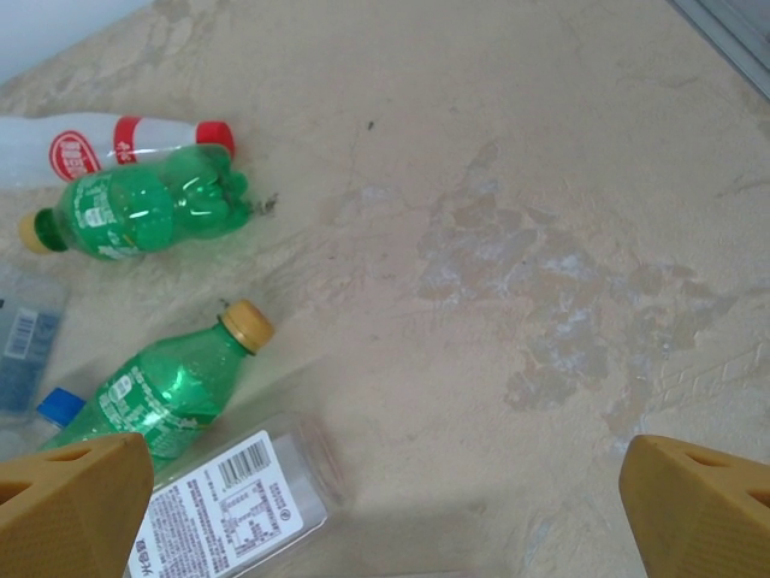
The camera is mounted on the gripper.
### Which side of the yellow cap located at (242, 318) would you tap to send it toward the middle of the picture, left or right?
Left.

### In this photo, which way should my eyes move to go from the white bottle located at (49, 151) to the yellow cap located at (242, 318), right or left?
Right.

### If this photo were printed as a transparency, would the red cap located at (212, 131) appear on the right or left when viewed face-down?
Right.

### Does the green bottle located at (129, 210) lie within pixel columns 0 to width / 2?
Yes.

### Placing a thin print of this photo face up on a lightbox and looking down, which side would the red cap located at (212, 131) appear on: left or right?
Left.

